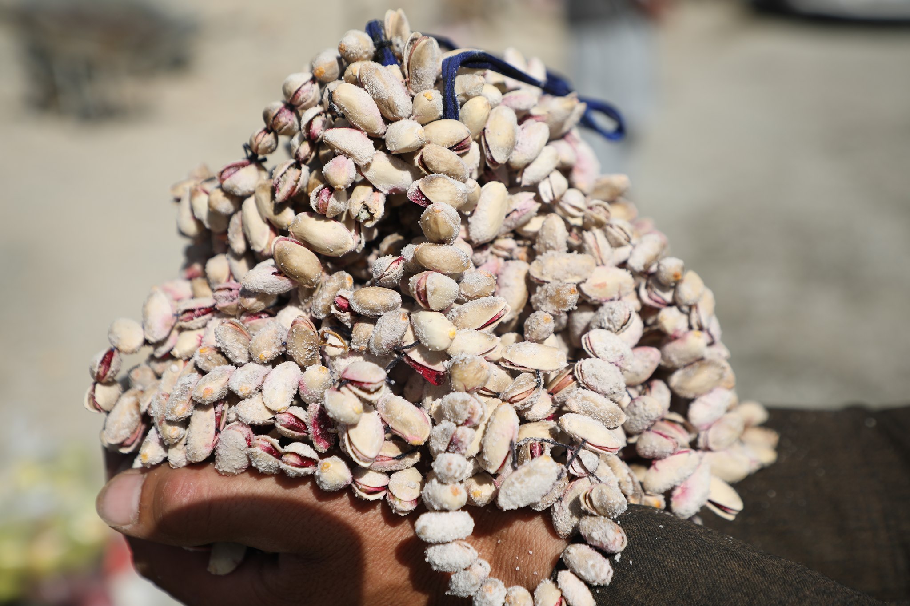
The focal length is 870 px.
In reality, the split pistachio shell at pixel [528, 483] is 1.1 cm wide.
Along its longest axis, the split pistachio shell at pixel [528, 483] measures 2.1 cm.
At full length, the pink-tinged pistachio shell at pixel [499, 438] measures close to 2.1 cm.
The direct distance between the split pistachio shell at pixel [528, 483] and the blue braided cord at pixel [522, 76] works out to 13.7 cm.
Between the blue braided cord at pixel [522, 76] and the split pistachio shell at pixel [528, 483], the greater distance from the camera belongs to the blue braided cord.
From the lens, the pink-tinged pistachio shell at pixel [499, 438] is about 25.3 cm away.
